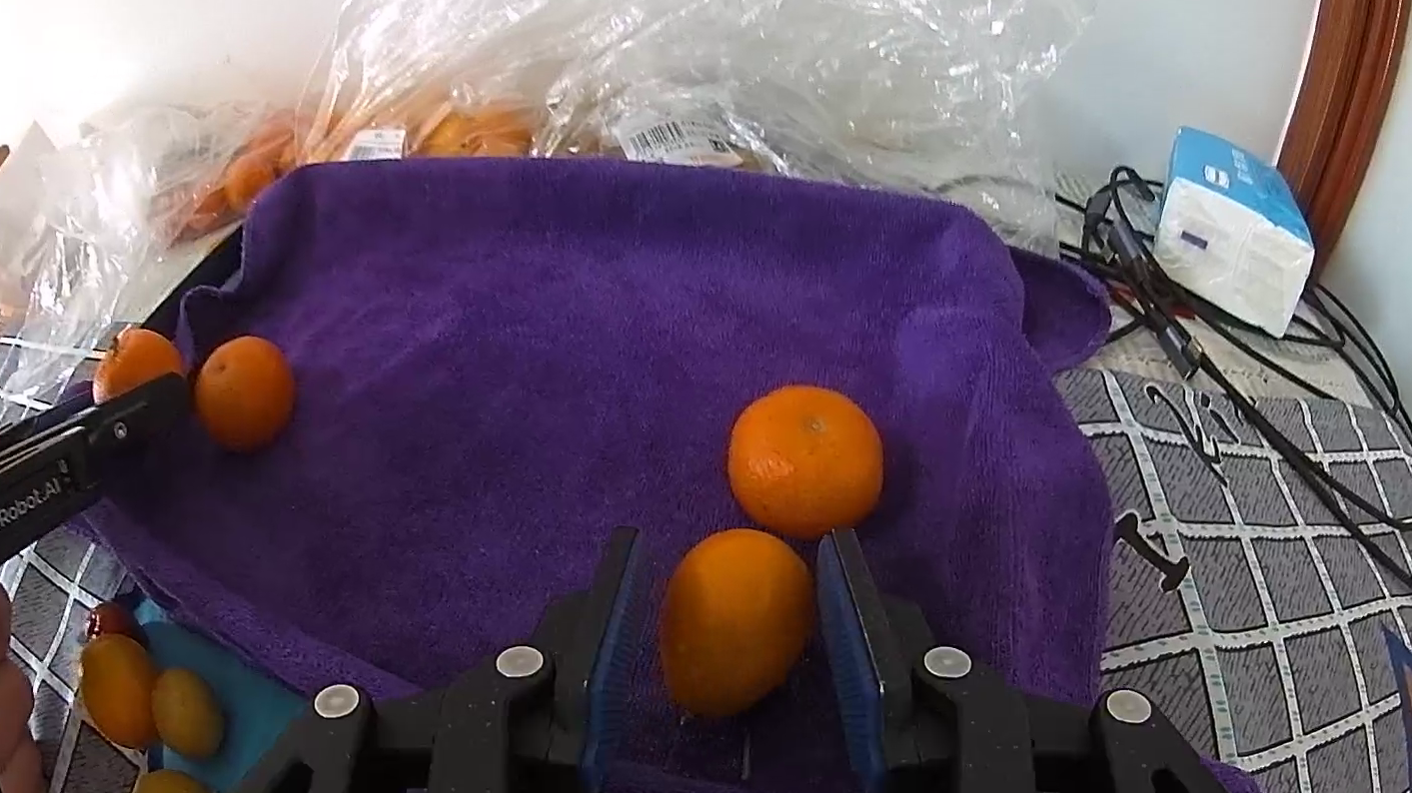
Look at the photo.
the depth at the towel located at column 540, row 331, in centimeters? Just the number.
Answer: 21.1
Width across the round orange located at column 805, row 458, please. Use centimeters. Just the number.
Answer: 3.8
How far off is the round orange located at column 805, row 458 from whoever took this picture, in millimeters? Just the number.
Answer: 143
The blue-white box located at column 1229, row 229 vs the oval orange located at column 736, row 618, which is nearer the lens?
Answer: oval orange
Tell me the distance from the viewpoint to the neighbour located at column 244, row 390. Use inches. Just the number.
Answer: 6.2
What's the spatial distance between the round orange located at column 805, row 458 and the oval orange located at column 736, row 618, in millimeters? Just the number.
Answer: 47
